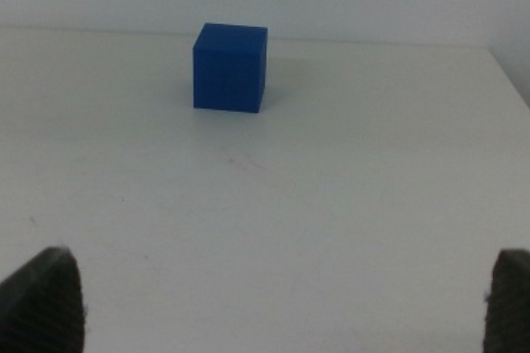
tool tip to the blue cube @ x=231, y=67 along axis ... 14.6 inches
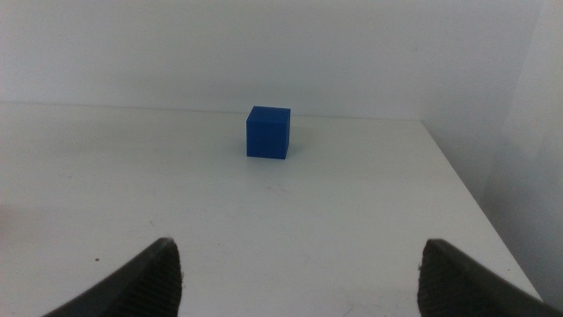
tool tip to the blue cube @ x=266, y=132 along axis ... 14.5 inches
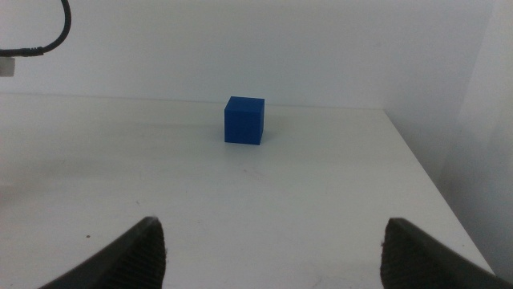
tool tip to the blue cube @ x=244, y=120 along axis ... 14.5 inches
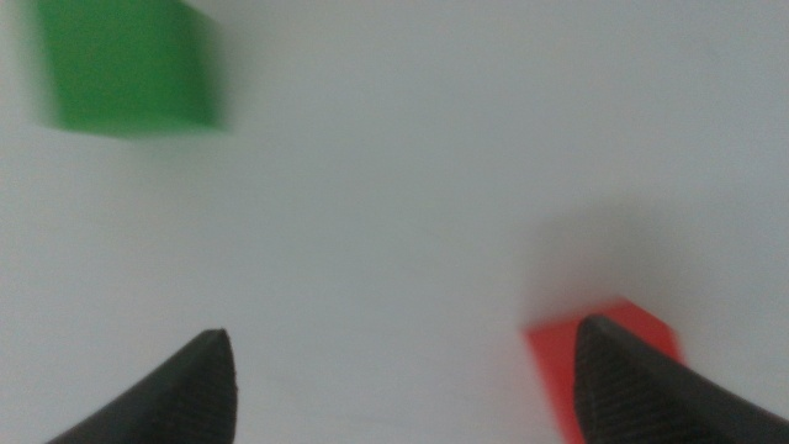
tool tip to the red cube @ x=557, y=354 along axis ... 3.9 inches
